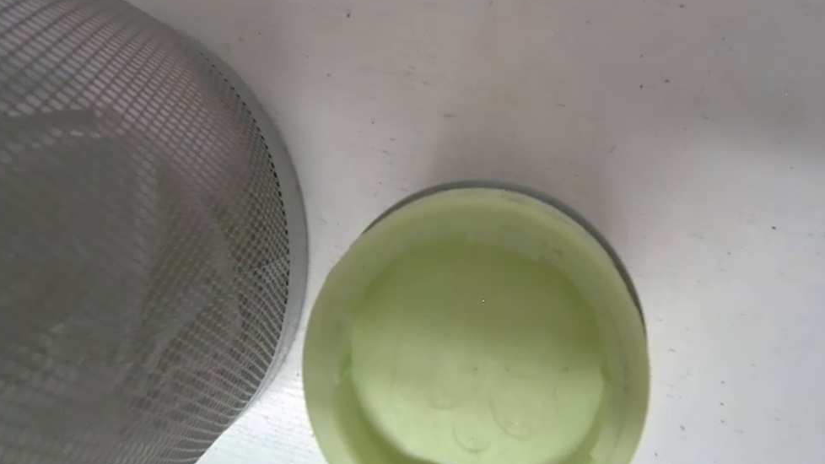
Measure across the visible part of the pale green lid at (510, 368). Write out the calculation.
True size ≈ 7.9 cm
Edges: (304, 368), (648, 368)
Size in pixels = 648 − 304 = 344 px
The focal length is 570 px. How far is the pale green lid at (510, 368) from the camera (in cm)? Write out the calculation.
Depth = focal length × true size / size in pixels = 570 × 7.9 / 344 = 13.1 cm
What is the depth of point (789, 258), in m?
0.22
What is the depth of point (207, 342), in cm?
17.9
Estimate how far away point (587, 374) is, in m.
0.13
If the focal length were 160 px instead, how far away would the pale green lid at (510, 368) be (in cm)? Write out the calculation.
Depth = focal length × true size / size in pixels = 160 × 7.9 / 344 = 3.7 cm
